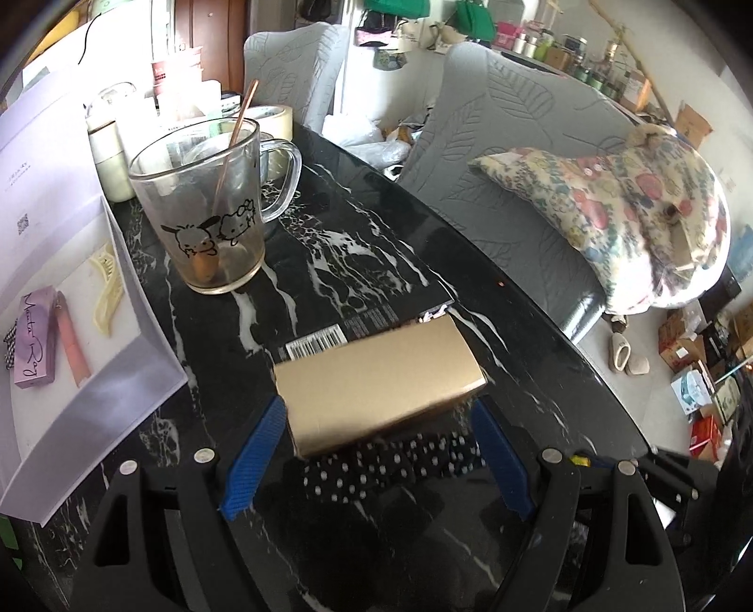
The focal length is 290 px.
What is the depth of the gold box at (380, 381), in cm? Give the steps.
Actual size ≈ 4.5 cm
Edge pixels: (367, 338), (394, 426)
Apparent size = √((394 − 367)² + (426 − 338)²) = 92 px
Depth = focal length × actual size ÷ apparent size = 290 × 4.5 ÷ 92 = 14.2 cm
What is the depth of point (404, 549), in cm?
11.9
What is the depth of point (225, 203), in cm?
13.4
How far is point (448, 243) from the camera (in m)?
0.255
